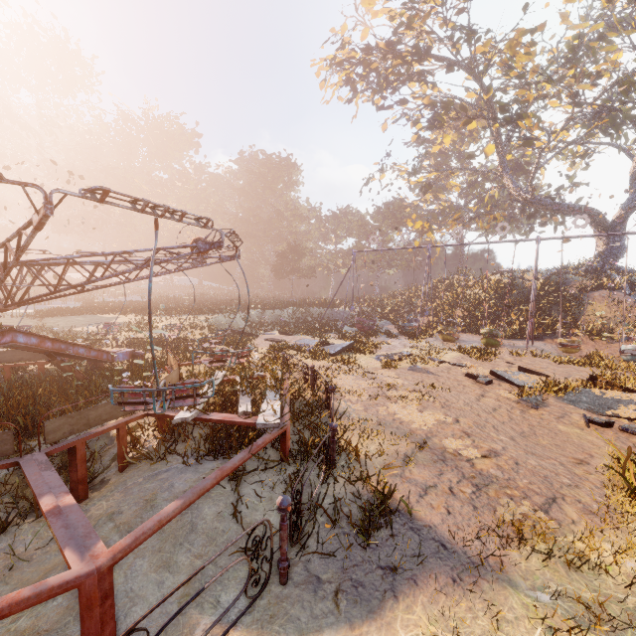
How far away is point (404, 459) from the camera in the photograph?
561 cm

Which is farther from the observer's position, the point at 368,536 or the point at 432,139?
the point at 432,139

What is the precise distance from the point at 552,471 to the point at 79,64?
3052 inches

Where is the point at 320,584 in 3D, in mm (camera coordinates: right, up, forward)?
(27, -2912, 3471)

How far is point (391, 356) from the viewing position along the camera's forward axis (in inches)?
573

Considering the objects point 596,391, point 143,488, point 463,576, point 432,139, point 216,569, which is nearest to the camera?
point 463,576

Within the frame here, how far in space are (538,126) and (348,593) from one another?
26557 millimetres

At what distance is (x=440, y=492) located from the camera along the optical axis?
4.76 meters

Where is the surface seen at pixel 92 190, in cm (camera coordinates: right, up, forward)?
(-251, 143, 355)

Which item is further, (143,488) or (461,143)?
(461,143)

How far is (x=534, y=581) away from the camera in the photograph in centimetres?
330

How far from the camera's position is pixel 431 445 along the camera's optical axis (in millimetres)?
6148

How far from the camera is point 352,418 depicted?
6.86 m

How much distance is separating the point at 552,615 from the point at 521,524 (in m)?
1.32

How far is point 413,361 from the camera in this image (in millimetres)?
13930

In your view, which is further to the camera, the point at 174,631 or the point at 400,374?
the point at 400,374

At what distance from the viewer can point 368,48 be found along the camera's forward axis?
25.3 m

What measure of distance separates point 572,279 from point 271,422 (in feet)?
95.8

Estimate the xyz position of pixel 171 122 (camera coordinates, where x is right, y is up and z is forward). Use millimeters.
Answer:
(-31229, 41603, 67750)

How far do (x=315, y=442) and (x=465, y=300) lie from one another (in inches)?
974

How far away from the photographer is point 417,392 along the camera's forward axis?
348 inches

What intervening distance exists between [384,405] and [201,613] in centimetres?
573

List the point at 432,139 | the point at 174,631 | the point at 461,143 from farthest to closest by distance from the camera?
the point at 432,139 → the point at 461,143 → the point at 174,631
